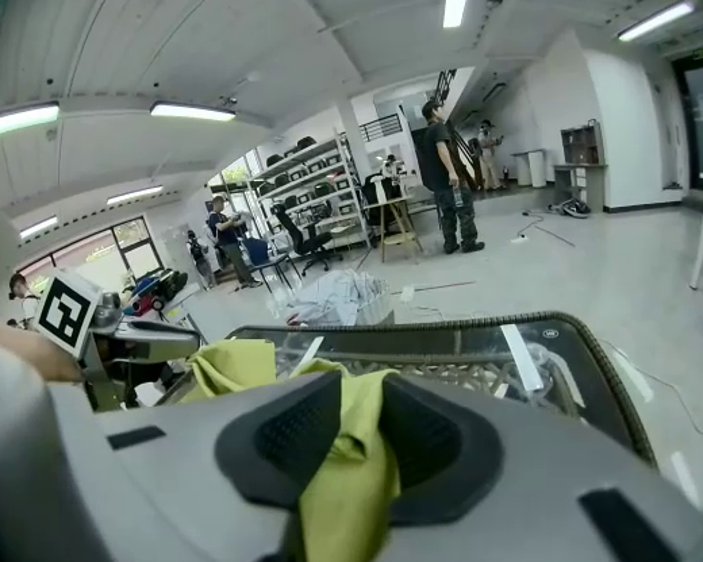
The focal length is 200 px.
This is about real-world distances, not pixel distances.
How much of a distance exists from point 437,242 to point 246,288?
3155 millimetres

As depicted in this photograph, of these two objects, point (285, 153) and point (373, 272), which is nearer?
point (373, 272)

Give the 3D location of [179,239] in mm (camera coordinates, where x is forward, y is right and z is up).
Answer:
(4301, -4405, 1021)

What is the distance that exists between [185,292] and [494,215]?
3836 millimetres

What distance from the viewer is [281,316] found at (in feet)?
6.53

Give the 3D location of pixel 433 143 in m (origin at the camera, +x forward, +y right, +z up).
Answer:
(1.593, 0.752, 1.285)

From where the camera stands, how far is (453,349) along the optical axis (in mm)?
215

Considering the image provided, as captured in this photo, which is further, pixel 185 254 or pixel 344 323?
pixel 185 254

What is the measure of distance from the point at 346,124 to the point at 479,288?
327.1 centimetres

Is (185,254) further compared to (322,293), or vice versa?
(185,254)

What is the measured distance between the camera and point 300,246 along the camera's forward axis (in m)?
2.92

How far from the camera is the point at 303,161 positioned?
329.2 cm

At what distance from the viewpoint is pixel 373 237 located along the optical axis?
3.43m

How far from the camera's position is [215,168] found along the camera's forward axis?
384.8cm

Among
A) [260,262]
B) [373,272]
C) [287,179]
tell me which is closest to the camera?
[373,272]

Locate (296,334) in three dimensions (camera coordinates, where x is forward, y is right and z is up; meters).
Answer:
(0.352, -0.098, -0.095)

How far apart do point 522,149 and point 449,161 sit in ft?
12.52

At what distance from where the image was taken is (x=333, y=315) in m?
0.82

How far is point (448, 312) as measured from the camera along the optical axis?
124.2cm

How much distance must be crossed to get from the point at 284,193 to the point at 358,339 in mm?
4014

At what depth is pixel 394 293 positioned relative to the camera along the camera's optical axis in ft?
5.56

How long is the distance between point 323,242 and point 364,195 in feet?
3.54

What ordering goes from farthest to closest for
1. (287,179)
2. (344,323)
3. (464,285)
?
(287,179)
(464,285)
(344,323)
